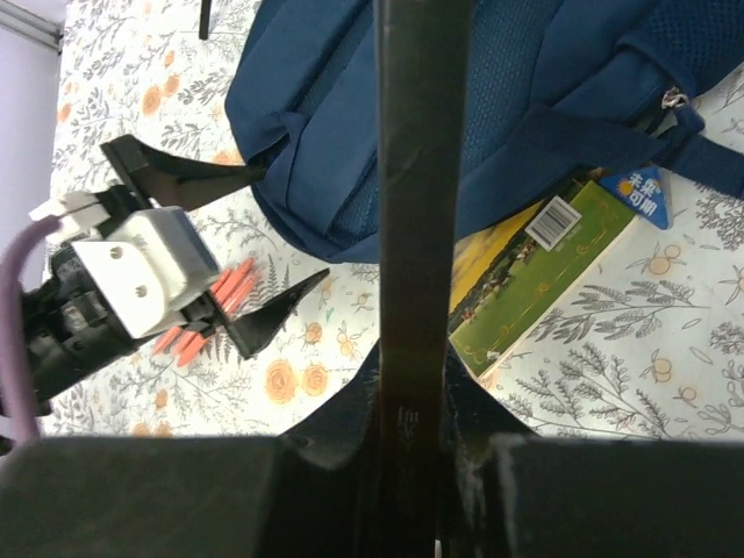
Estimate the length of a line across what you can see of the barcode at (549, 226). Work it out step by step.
Physical size ≈ 3.1 cm
Endpoints: (536, 241), (568, 205)
Apparent size = √((568 - 536)² + (241 - 205)²) = 48 px
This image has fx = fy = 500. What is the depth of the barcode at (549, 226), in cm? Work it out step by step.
Distance from the camera = focal length × physical size / apparent size = 500 × 3.1 / 48 = 32.3 cm
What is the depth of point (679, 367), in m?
0.290
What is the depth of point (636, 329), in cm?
30.5
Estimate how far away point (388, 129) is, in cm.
5.7
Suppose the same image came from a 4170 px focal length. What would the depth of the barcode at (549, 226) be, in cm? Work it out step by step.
Distance from the camera = focal length × physical size / apparent size = 4170 × 3.1 / 48 = 269.3 cm
